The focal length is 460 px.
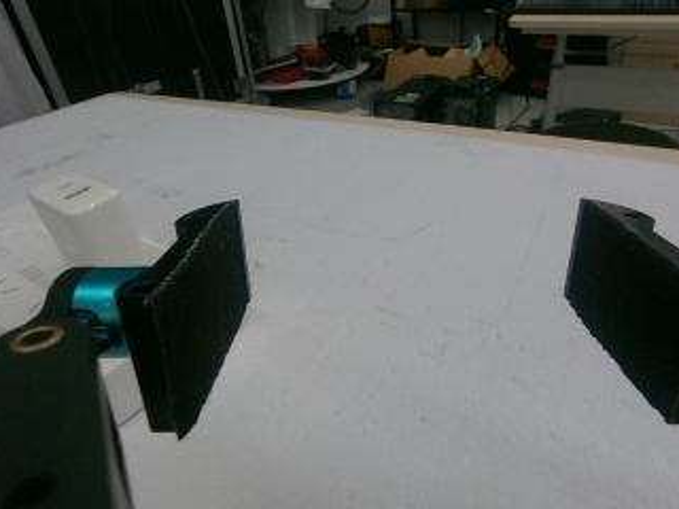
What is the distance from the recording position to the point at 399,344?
9.23 inches

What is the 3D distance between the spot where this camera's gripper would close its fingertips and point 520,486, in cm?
11.1

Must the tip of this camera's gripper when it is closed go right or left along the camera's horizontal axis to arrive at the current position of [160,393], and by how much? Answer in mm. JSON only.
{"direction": "left", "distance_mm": 45}

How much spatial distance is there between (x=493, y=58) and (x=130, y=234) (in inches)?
102.76

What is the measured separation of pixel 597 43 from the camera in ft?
6.996

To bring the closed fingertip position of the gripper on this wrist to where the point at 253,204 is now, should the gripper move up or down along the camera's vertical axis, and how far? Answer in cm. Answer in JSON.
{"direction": "up", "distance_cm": 4.7}

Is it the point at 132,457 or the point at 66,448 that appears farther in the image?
the point at 132,457

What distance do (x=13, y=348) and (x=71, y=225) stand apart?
17.7cm

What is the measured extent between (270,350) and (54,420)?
0.622ft

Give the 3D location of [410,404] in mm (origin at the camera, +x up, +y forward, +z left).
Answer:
(-67, 204, -32)

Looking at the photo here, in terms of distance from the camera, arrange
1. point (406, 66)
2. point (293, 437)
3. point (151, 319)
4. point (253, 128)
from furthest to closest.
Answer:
point (406, 66)
point (253, 128)
point (293, 437)
point (151, 319)

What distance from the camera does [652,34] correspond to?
109.2cm

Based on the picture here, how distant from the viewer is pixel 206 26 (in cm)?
234.4

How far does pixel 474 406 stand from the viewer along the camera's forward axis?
0.655 feet

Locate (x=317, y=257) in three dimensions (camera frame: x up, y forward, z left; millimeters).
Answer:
(-2, 307, 14)

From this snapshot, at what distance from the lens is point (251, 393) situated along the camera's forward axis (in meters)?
0.220

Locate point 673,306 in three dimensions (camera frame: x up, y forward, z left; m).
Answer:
(-0.009, 0.072, -0.055)

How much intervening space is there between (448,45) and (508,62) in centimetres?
39.8

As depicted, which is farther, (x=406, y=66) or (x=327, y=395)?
(x=406, y=66)

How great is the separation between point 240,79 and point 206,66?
62.8 cm

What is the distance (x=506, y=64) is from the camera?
2489mm

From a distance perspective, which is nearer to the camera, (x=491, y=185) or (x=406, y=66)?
(x=491, y=185)

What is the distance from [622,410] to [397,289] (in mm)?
128

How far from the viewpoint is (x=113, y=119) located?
0.617 meters

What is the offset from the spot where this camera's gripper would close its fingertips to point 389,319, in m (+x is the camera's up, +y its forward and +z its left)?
(-0.029, 0.140, -0.011)

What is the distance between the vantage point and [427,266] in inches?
11.29

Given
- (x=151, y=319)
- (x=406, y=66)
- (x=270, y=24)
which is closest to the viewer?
(x=151, y=319)
